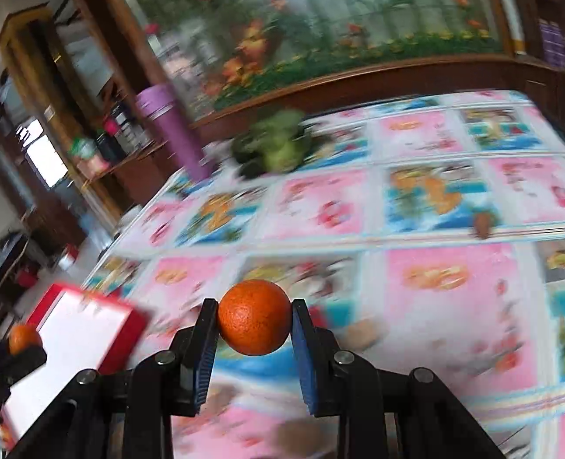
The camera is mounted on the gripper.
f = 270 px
### Is the fruit-print tablecloth at x=449, y=203 less than 40 cm out from the lens? (yes/no)
yes

### Is the lone brown fruit at x=482, y=225 or the deeper orange fruit at x=255, y=318 the nearer one? Answer in a sentence.
From the camera's viewpoint, the closer of the lone brown fruit at x=482, y=225 and the deeper orange fruit at x=255, y=318 is the deeper orange fruit.

### I'd like the distance from the camera to pixel x=259, y=282. Tell me briefly.
The depth of pixel x=259, y=282 is 11.2 cm.

### quick q: pixel x=478, y=245 under 10 cm from the cam? (yes/no)
no

### Are the camera and pixel x=365, y=39 more than 50 cm apart? (yes/no)
yes

### Which is closer to the camera if you compare pixel x=373, y=250 and pixel x=232, y=21? Answer in a sentence.
Measured from the camera, the closer of pixel x=373, y=250 and pixel x=232, y=21 is pixel x=373, y=250.

### Depth reading at pixel x=250, y=394? Tell me briefly.
Pixel x=250, y=394 has a depth from the camera of 16.6 cm.

### Q: distance between the fruit-print tablecloth at x=449, y=203 and the deeper orange fruit at x=255, y=318? Answer in a sentence.
Going straight from the fruit-print tablecloth at x=449, y=203 to the deeper orange fruit at x=255, y=318 covers 23.6 cm.

